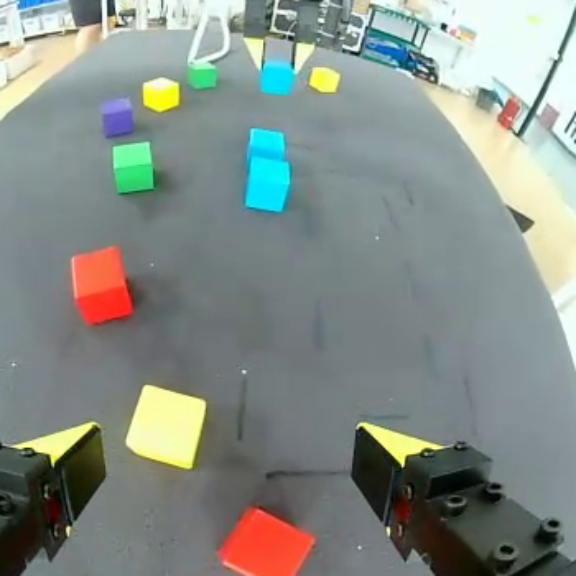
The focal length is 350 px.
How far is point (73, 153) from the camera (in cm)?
29.0
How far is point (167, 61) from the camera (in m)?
0.448
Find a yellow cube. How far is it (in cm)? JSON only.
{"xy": [170, 418], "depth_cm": 14.5}
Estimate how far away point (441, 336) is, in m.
0.224
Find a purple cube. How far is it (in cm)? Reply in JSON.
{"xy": [119, 120], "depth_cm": 29.6}
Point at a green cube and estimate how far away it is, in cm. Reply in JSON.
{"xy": [134, 158], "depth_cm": 24.2}
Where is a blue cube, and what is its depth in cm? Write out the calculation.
Position in the image: (269, 175)
Opposite edges: (249, 182), (288, 187)
Size in pixels = √((288 − 249)² + (187 − 182)²) = 39 px
Actual size ≈ 3.0 cm
Distance = focal length × actual size ÷ size in pixels = 350 × 3.0 ÷ 39 = 26.9 cm
